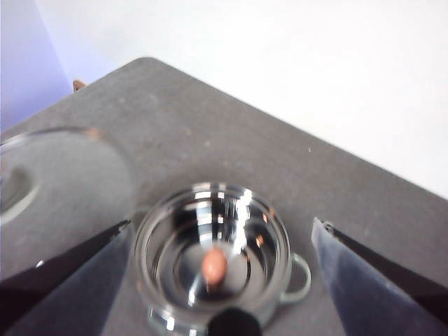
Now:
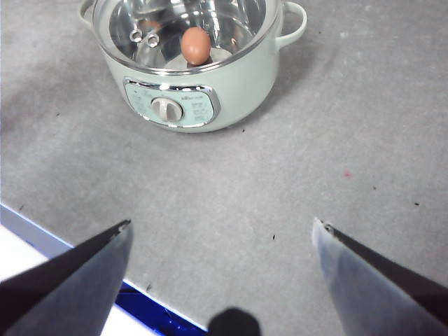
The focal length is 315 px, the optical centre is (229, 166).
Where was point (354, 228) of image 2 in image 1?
out of view
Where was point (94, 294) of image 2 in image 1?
on the gripper
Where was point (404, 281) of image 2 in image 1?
on the gripper
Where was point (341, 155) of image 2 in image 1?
out of view
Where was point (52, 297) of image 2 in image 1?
on the gripper
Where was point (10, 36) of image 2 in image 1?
[57, 190]
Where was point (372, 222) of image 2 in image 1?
out of view
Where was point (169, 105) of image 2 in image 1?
out of view
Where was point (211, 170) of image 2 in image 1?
out of view
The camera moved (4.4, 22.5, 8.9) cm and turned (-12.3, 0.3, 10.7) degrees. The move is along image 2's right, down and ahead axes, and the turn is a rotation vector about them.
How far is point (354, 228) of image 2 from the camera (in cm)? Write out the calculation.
In image 1: out of view, so can't triangulate
Estimated depth ≈ 39.2 cm
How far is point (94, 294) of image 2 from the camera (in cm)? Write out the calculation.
In image 1: it moves with the camera, so can't triangulate
Estimated depth ≈ 9.6 cm
